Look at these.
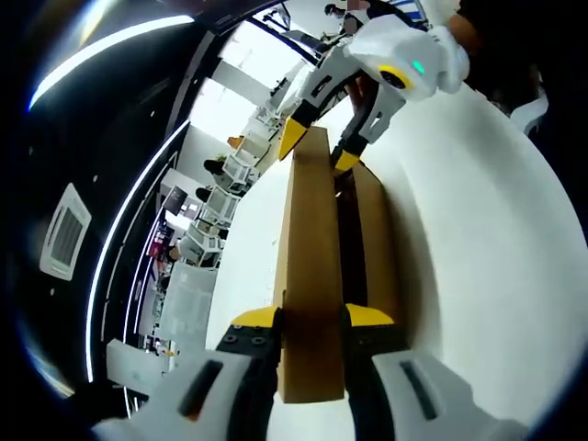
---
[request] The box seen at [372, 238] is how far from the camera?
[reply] 20.6 cm.
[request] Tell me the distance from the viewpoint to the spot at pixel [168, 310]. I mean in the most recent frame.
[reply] 75.0 cm.
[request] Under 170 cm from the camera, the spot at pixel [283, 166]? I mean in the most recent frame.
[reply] Yes.
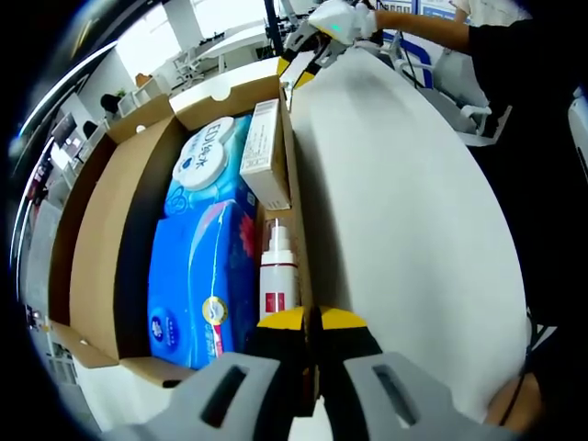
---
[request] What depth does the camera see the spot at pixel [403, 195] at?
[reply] 19.3 cm.
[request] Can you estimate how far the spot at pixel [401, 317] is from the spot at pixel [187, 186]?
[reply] 23.0 cm.
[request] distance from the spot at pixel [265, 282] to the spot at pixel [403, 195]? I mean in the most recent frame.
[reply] 16.7 cm.
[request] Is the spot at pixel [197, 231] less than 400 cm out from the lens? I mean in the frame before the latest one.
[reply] Yes.
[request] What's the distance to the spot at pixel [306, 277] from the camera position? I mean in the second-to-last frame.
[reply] 12.7 cm.
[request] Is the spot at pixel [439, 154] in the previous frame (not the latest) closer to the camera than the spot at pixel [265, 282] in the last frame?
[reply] No.
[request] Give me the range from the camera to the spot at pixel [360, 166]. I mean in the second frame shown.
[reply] 21.7 cm.
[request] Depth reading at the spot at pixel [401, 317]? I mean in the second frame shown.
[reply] 14.0 cm.
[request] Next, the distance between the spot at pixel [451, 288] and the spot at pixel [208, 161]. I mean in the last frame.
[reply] 26.9 cm.
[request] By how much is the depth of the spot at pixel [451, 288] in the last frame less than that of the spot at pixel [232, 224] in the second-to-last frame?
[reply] 94.0 cm.
